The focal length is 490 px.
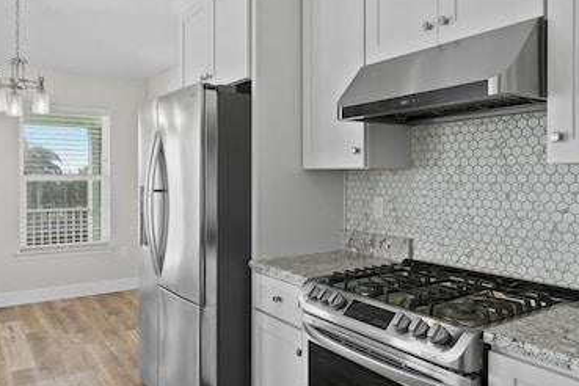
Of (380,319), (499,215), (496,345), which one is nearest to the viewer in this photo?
(496,345)

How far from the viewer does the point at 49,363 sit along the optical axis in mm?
3510

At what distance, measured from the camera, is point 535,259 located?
1963 mm

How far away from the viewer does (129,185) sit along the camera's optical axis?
5715 millimetres

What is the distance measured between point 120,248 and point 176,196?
345 cm

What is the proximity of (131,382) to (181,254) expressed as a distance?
1.20 m

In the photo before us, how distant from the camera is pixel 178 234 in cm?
259

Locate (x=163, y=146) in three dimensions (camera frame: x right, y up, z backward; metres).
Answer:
(-0.71, 0.26, -2.71)

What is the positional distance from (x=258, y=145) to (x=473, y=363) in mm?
1441

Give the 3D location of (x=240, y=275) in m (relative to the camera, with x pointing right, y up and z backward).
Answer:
(-0.25, -0.41, -2.50)

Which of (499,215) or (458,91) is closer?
(458,91)

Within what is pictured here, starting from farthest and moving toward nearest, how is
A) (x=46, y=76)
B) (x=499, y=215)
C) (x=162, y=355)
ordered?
(x=46, y=76) > (x=162, y=355) > (x=499, y=215)

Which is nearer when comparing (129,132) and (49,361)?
(49,361)

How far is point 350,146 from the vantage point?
2.30 meters

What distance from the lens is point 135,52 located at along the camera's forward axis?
4508 millimetres

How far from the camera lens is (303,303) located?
6.61ft

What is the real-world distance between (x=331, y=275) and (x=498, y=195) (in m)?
0.77

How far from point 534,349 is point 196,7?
8.52ft

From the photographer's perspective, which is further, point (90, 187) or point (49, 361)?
point (90, 187)

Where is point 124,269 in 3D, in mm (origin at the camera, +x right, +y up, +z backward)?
(-1946, -889, -5739)

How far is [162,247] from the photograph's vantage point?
8.99 ft

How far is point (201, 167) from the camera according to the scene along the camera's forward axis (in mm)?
2395

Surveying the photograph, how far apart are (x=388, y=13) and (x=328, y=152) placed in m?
0.71
